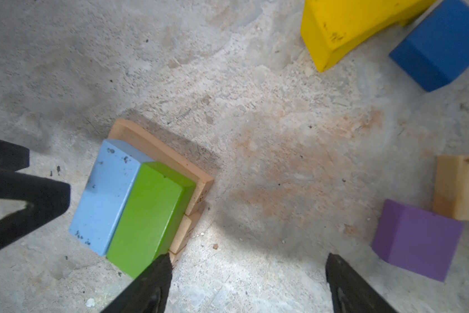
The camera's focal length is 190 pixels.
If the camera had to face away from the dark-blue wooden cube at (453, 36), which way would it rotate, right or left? Left.
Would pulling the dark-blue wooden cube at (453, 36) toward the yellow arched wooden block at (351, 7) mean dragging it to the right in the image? No.
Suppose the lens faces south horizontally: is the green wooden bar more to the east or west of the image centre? East.
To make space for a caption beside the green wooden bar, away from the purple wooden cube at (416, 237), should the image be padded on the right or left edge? Left.
